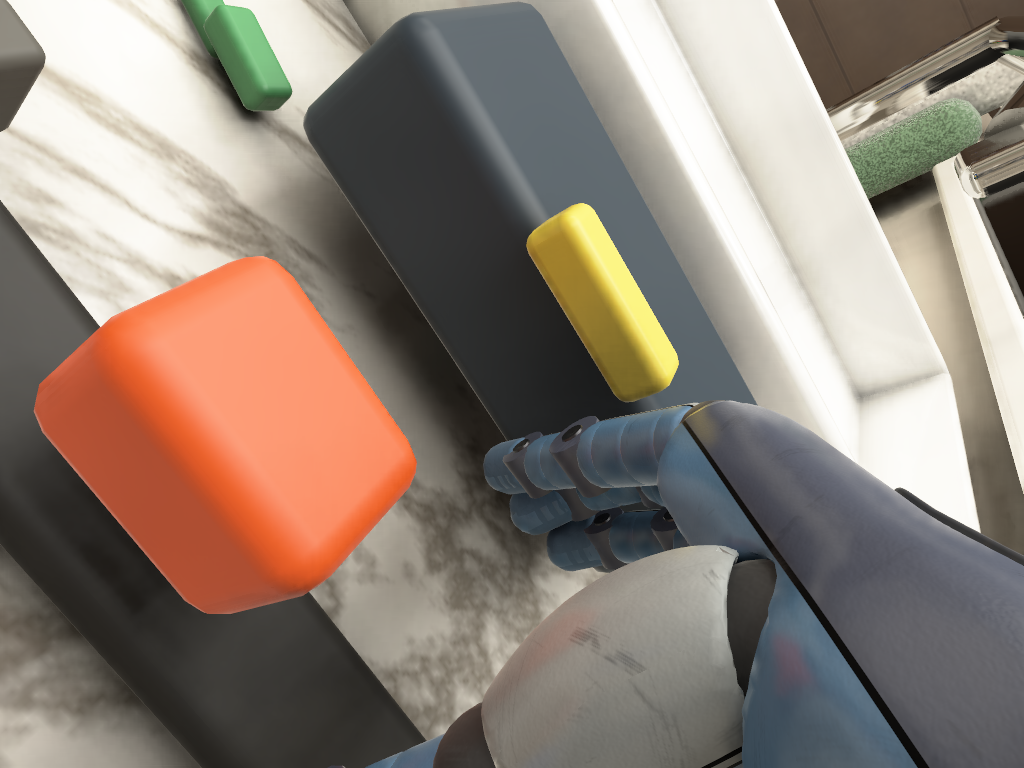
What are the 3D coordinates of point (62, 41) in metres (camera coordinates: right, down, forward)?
(-0.117, -0.089, 0.179)

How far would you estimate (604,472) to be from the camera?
0.142 metres

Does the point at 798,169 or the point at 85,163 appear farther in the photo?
the point at 798,169

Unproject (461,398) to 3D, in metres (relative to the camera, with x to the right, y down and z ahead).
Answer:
(-0.018, 0.005, 0.252)

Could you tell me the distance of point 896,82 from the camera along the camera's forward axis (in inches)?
26.00

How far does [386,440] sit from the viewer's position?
0.114m

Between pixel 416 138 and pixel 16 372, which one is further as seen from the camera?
pixel 416 138

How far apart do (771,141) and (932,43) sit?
165.7 centimetres

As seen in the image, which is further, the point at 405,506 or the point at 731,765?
the point at 405,506

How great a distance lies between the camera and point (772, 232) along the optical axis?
0.670m

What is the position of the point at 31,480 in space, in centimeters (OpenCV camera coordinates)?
(-8.8, 1.8, 12.6)

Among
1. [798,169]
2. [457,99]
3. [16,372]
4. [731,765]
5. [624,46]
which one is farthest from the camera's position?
[798,169]

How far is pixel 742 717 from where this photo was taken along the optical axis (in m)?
0.071

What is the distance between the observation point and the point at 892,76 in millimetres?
666

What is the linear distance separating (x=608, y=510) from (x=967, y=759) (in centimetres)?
13.4

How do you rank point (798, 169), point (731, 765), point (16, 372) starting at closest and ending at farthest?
1. point (731, 765)
2. point (16, 372)
3. point (798, 169)

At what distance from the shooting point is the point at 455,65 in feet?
0.552

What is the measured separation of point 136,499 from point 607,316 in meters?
0.106

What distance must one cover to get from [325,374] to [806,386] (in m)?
0.224

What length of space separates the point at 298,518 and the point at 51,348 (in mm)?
77

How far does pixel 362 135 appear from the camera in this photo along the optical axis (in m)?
0.181

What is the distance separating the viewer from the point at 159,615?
135 mm

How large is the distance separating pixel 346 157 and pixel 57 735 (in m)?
0.146
